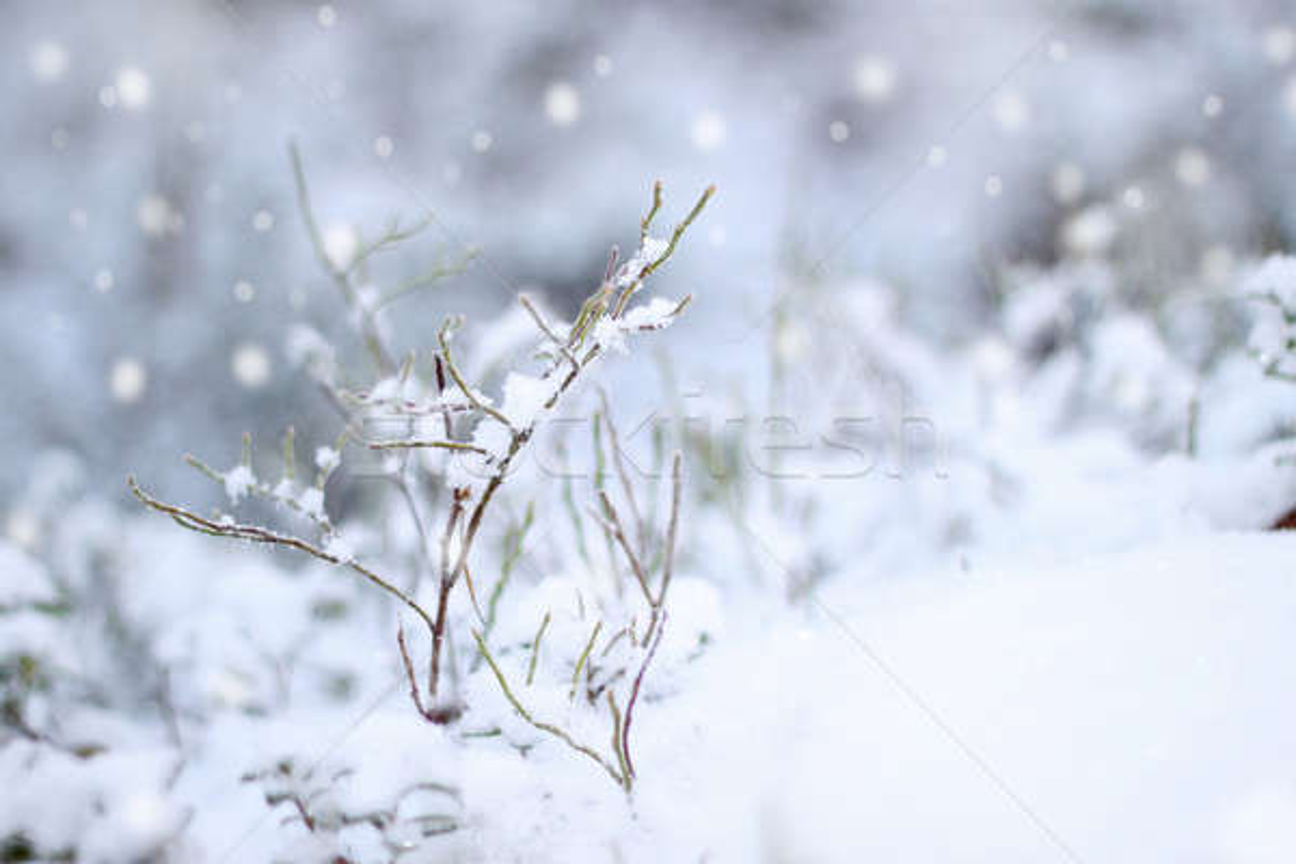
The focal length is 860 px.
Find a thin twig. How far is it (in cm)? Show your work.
Position in the image: (636, 694)
Edge pixels: (627, 776), (662, 610)
Size in pixels = √((662 - 627)² + (776 - 610)²) = 170 px
Physical size ≈ 3.4 cm
Distance from the camera = focal length · physical size / size in pixels = 860 · 3.4 / 170 = 17.2 cm
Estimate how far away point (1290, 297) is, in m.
0.241
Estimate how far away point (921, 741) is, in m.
0.170
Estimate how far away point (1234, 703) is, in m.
0.153
